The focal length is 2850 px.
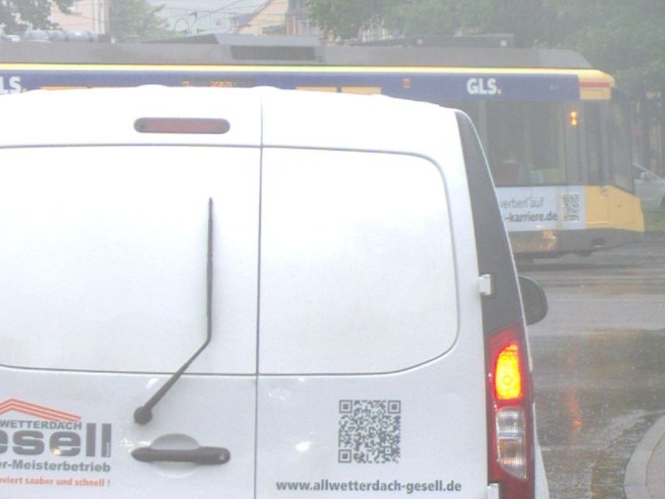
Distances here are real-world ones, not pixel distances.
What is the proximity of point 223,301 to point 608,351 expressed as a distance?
0.93 meters

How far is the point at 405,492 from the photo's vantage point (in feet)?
22.5

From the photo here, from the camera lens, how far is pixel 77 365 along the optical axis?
6850 mm

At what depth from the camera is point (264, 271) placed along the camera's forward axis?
22.5 feet

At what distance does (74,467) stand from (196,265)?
571 mm

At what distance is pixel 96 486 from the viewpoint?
22.5 ft

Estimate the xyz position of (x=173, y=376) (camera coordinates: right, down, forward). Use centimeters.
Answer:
(-38, 30, 686)

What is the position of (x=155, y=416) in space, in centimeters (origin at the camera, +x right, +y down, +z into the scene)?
(-43, 40, 689)

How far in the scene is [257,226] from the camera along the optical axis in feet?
22.5

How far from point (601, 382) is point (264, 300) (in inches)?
32.7

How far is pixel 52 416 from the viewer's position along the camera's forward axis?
6857mm

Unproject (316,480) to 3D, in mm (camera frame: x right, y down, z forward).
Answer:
(-37, 547, 6831)

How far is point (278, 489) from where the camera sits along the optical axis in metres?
6.83

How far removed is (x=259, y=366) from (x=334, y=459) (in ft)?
0.93

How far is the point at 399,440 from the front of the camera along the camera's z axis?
6.86 m

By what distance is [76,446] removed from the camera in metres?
6.84
